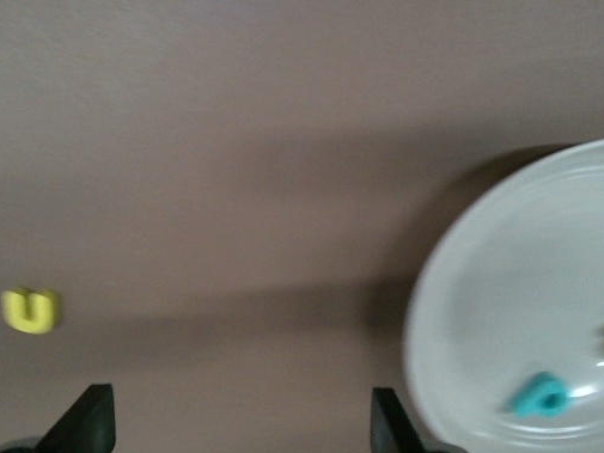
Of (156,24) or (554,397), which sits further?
(554,397)

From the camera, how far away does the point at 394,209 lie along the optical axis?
0.804ft

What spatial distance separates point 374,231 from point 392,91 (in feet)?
0.234

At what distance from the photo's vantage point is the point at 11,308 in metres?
0.244

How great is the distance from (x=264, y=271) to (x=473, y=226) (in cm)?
11.0

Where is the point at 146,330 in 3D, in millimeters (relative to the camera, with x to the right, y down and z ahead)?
(-89, 59, 259)

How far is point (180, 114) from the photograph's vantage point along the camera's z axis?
227 millimetres

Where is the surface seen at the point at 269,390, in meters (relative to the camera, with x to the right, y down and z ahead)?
(-0.019, 0.097, 0.273)

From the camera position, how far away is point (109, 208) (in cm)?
23.9

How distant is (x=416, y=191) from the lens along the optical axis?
0.243 metres

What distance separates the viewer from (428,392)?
259 millimetres

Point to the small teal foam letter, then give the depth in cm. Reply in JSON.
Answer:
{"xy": [540, 397], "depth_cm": 27.0}

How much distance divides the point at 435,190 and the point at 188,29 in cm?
14.6

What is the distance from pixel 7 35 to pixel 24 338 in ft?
0.539

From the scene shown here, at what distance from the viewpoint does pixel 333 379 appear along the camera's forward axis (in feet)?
0.894

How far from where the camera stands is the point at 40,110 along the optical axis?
8.80 inches

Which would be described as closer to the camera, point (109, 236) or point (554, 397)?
point (109, 236)
